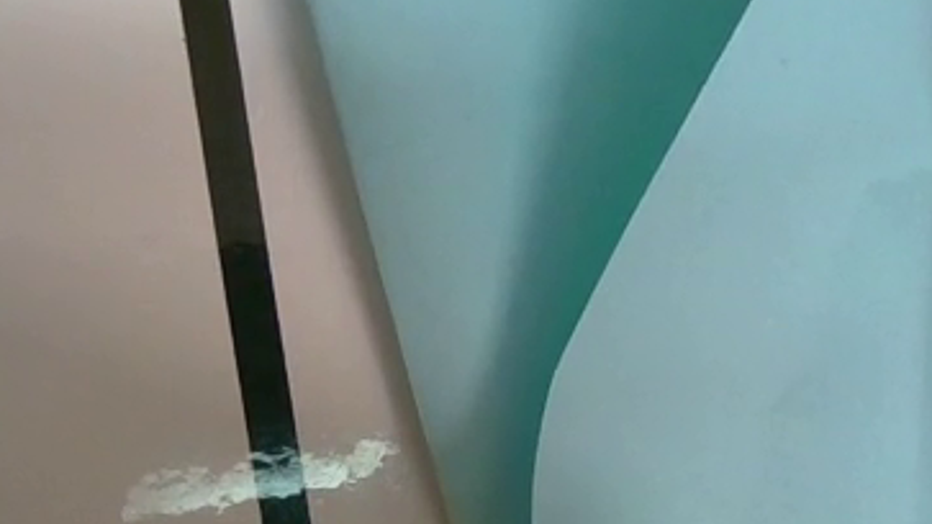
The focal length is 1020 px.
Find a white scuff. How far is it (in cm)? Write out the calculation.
Location: (250, 481)
Opposite edges: (124, 502), (390, 459)
Size in pixels = √((390 - 124)² + (502 - 459)²) = 269 px
True size ≈ 2.1 cm
Depth = focal length · true size / size in pixels = 1020 · 2.1 / 269 = 8.0 cm
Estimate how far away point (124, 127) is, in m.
0.077
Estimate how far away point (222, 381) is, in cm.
8.0
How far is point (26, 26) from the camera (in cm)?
7.4
